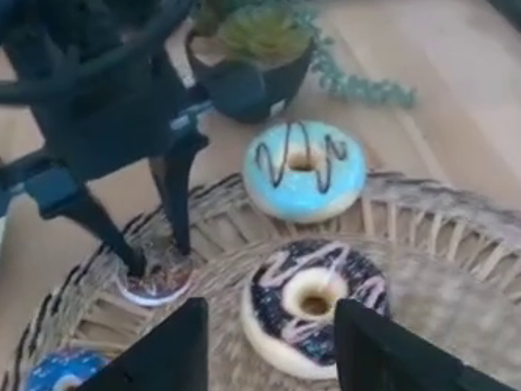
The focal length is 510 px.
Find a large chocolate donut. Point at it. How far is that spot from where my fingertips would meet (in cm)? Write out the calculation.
Where the fingertips would meet: at (267, 338), depth: about 10.9 cm
Large chocolate donut: at (315, 272), depth: about 27.9 cm
Ahead = object depth - fingertip depth = 27.9 - 10.9 = 17.0 cm
Right of the fingertips: about 4.3 cm
Down from the fingertips: about -0.7 cm
Distance = sqrt(ahead^2 + right^2 + down^2) = sqrt(17.0^2 + 4.3^2 + (-0.7)^2) = 17.5 cm
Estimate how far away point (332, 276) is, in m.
0.277
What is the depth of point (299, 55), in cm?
36.4
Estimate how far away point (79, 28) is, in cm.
19.7
